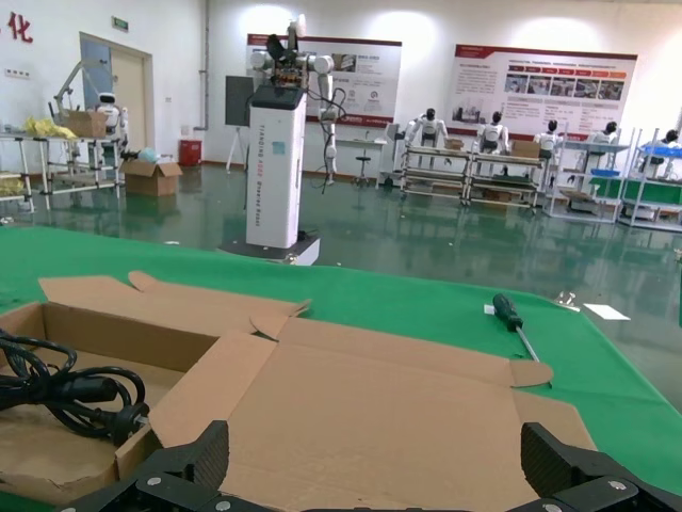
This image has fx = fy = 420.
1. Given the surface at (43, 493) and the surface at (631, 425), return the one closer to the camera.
The surface at (43, 493) is nearer.
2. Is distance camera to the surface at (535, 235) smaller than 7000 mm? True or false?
true
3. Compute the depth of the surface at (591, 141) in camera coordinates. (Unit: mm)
The depth is 5663 mm.
